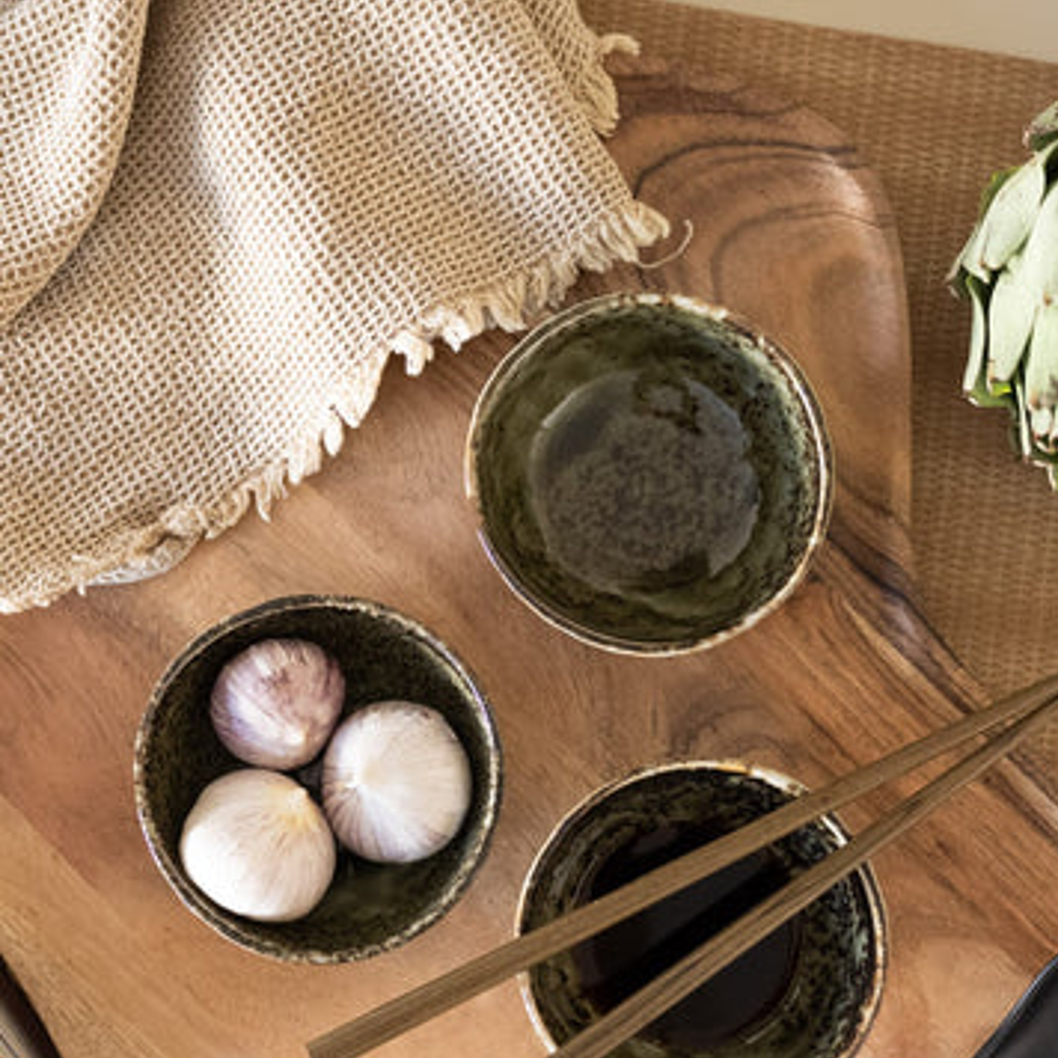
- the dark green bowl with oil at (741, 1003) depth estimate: 0.66 m
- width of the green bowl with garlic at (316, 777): 0.09 m
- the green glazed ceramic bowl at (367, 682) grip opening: 0.09 m
